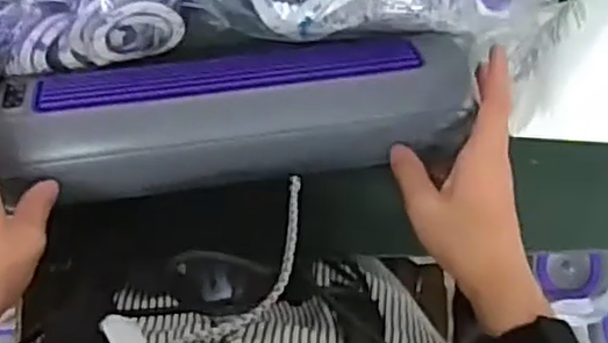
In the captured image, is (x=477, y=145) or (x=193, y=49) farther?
(x=193, y=49)

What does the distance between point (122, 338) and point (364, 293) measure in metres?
0.187

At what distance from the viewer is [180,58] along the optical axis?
55.4cm

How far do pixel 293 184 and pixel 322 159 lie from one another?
1.84 inches

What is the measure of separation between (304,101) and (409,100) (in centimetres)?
7.0

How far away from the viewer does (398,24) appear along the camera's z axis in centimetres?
54.1

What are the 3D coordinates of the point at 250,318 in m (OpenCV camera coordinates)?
(-0.028, 0.077, 0.413)

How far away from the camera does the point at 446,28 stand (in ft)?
1.765

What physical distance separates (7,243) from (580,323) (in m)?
0.511

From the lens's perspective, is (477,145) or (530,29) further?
(530,29)

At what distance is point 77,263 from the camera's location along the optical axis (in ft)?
1.769

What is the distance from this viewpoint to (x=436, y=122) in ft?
1.721

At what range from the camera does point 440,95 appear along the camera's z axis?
519 millimetres

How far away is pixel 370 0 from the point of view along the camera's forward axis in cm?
51.3

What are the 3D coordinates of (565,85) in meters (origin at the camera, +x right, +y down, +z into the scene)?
(0.183, -0.060, 0.548)

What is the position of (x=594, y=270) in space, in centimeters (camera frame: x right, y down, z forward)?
(26.9, 9.1, 72.5)

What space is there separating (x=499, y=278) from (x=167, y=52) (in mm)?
275

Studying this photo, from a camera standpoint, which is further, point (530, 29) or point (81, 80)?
point (530, 29)

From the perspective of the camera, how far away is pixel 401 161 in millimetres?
508

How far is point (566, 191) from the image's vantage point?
0.663 meters

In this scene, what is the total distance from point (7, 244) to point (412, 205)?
22.8 centimetres
